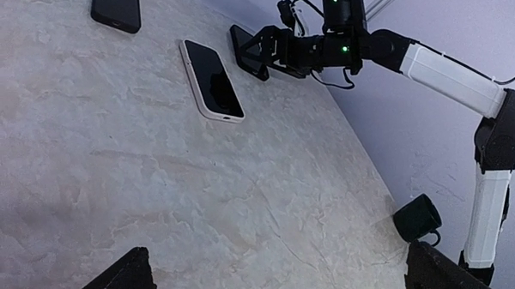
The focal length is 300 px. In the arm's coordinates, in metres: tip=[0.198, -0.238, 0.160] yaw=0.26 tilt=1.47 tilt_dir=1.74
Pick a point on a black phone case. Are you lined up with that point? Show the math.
Black phone case: at (104, 18)
Spot straight below the gripper: below the picture
Gap right in the picture: about -0.170 m
Gap up in the picture: about 0.302 m
Picture right, in the arm's axes = (cos(yaw), sin(yaw)) = (cos(0.26), sin(0.26)) = (0.966, 0.257)
Picture up, in the arm's axes = (-sin(yaw), cos(yaw)) = (-0.257, 0.966)
Move = gap right * picture right + gap up * picture up = -0.170 * (0.966, 0.257) + 0.302 * (-0.257, 0.966) = (-0.242, 0.248) m
Target = tip + move = (0.198, -0.238) + (-0.242, 0.248) = (-0.044, 0.010) m
Distance to move = sqrt((-0.242)^2 + 0.248^2) = 0.347 m
Lined up (within 0.02 m)? 0.347 >= 0.02, so no
